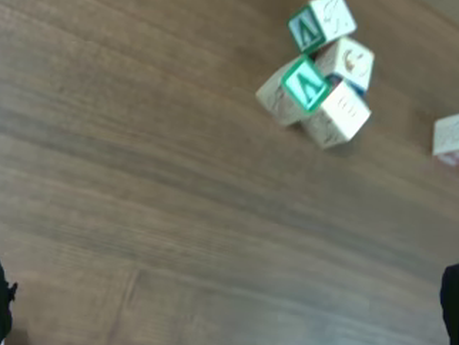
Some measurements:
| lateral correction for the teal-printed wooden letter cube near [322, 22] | right |
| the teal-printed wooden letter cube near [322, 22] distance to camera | 11.9 inches |
